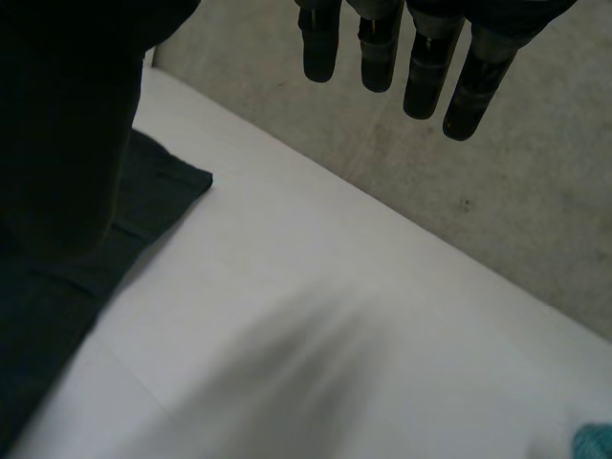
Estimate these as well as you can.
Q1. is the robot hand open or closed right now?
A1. It looks open, with the fingers extended.

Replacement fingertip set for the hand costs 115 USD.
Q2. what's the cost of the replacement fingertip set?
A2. 115 USD

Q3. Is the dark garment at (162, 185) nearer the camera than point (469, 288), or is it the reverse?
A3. The dark garment at (162, 185)

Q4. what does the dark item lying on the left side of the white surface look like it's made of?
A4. Fabric or cloth

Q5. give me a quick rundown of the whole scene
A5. A black robotic hand reaches in from the top over a smooth white surface, with a dark item lying on the left. A bit of something teal shows in the bottom right corner. Beyond the surface's edge is a grey-brown floor.

